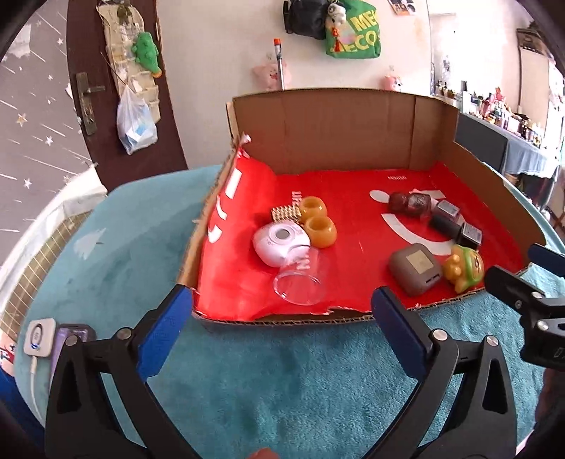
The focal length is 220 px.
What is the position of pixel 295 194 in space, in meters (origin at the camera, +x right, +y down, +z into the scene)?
(0.021, -0.044, 0.303)

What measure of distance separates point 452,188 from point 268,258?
0.315m

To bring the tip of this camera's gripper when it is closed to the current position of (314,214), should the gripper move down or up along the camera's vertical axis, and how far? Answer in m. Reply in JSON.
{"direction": "up", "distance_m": 0.048}

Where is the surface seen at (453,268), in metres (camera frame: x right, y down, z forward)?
(0.157, 0.039, 0.149)

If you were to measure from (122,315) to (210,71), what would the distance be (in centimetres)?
134.7

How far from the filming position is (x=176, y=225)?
0.280m

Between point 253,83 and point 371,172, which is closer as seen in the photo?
point 371,172

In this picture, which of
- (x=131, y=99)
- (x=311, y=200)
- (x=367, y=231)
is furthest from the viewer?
(x=131, y=99)

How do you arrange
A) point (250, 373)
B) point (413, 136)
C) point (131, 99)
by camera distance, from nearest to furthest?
point (250, 373), point (413, 136), point (131, 99)

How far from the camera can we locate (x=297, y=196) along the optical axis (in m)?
0.301

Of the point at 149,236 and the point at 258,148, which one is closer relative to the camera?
the point at 149,236

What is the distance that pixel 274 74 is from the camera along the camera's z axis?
98.5 cm

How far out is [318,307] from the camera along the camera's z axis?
6.61 inches

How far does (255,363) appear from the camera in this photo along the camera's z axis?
0.460ft

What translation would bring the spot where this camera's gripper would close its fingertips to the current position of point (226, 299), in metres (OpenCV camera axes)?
(-0.043, 0.023, 0.031)

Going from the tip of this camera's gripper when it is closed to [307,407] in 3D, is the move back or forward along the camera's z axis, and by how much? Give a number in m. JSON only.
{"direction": "back", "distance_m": 0.020}

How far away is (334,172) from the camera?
33.8 cm

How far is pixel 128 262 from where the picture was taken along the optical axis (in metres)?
0.231

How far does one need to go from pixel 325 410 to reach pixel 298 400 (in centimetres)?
2.1

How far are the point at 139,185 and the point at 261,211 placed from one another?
34.3 centimetres

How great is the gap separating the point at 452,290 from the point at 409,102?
0.905 ft

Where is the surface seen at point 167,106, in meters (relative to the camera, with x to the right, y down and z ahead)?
(-0.706, -0.745, 1.078)

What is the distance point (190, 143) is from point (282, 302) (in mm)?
1444

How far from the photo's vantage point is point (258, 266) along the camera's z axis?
199 mm

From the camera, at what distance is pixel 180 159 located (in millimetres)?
1319

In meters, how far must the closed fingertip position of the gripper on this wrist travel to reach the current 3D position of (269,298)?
0.056

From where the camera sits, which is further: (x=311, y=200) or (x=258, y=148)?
(x=258, y=148)
